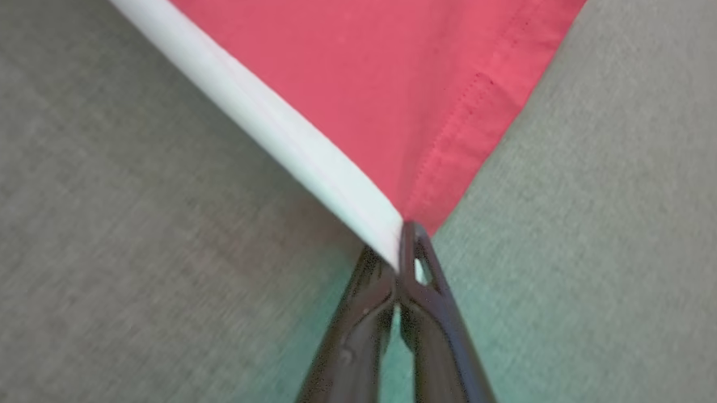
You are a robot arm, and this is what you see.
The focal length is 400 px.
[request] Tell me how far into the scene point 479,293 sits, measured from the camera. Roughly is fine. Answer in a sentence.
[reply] Point 479,293 sits 14 cm from the camera.
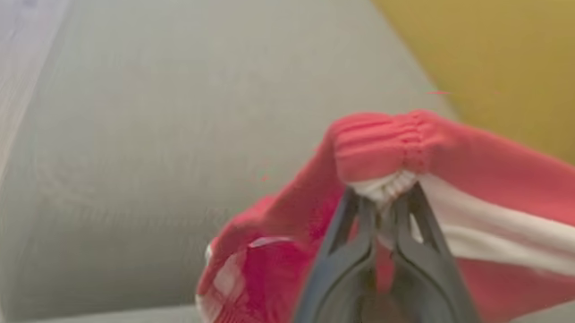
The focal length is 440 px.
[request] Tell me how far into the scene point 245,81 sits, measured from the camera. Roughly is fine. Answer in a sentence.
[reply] Point 245,81 sits 53 cm from the camera.
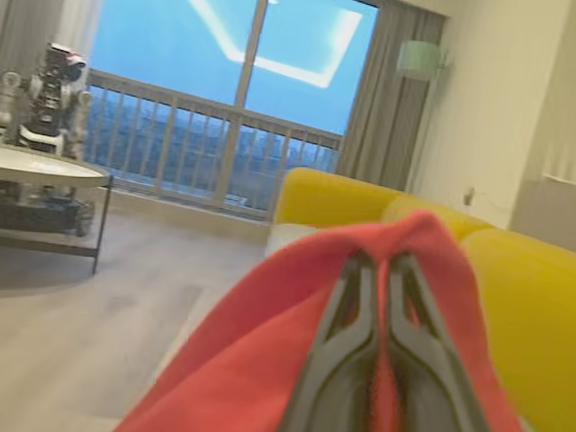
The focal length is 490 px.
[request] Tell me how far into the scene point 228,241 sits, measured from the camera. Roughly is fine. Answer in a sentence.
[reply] Point 228,241 sits 369 cm from the camera.
